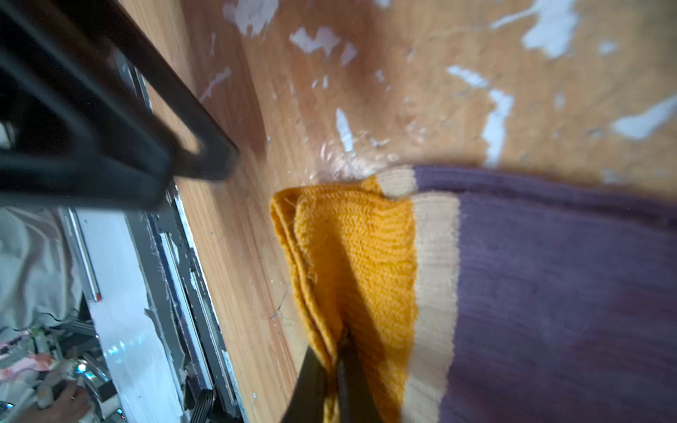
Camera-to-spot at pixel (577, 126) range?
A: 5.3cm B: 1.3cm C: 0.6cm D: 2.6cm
A
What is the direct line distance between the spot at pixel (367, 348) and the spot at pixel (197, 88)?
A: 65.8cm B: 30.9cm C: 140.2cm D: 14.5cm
D
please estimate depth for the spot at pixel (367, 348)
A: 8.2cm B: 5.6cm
A
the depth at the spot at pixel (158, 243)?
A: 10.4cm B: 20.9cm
B
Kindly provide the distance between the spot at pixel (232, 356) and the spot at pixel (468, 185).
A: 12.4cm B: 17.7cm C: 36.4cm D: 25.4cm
B
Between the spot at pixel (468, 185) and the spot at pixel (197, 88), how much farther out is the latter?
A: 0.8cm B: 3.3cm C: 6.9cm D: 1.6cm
C
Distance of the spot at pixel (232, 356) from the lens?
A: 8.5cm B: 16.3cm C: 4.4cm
B
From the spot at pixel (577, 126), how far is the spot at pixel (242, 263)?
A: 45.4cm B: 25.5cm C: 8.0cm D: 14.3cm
D
